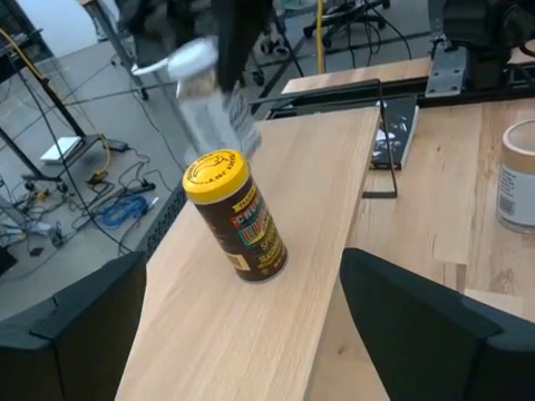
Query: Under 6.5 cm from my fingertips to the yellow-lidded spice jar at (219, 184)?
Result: No.
